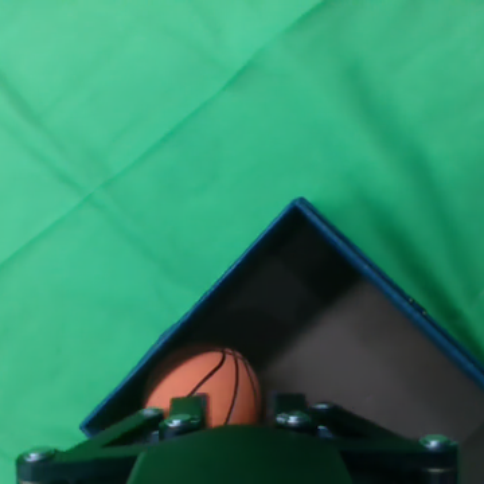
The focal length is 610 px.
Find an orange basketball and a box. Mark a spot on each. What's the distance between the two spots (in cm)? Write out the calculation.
Orange basketball: pixel (213, 374), depth ~ 29.3 cm
Box: pixel (342, 342), depth ~ 33.5 cm
Gap in the image plane ~ 6.9 cm
Depth gap = 33.5 - 29.3 = 4.2 cm
Total distance = sqrt(gap in the image plane**2 + depth gap**2) = sqrt(6.9**2 + 4.2**2) = 8.1 cm
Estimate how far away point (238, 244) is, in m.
0.349
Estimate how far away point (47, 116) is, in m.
0.367
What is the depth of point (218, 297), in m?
0.341
